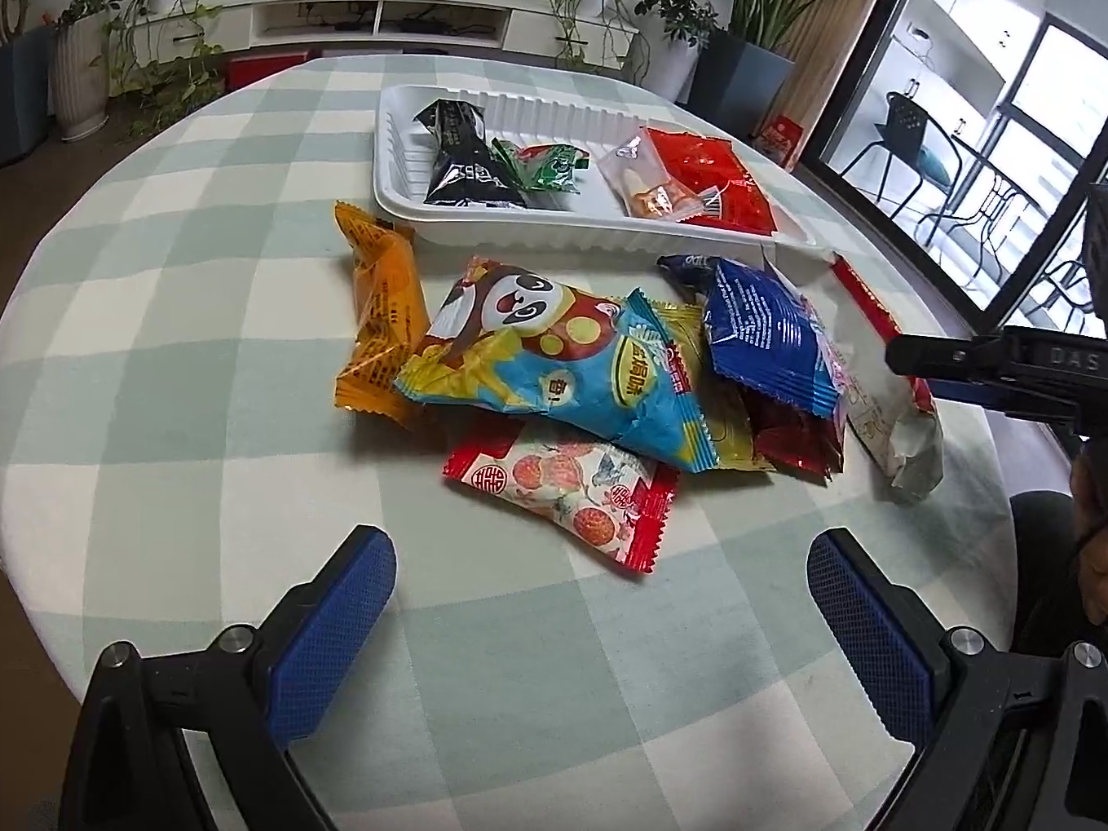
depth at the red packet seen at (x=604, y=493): 5.9 inches.
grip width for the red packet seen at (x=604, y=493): 1.2 inches.
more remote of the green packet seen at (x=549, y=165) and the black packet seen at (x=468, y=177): The green packet.
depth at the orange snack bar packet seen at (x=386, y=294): 6.3 inches.
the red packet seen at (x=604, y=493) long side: 2.7 inches.
